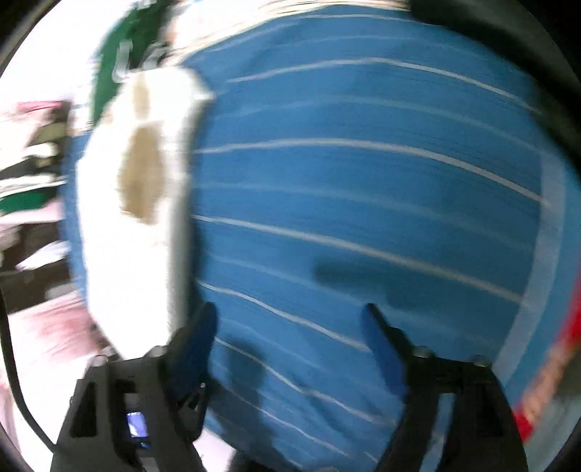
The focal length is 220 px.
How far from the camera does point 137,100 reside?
21.5 cm

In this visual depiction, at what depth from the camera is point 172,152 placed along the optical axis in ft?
0.581

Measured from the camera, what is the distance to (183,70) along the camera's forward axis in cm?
17.4

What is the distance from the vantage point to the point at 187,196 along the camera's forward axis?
0.178 metres

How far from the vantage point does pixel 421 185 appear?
0.098 metres

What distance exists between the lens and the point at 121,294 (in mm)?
296

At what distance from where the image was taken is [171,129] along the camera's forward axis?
179mm

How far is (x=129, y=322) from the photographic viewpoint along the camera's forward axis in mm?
301

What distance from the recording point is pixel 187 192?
0.582ft

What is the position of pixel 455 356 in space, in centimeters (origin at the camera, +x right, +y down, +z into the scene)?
(10.5, 7.0, 10.1)
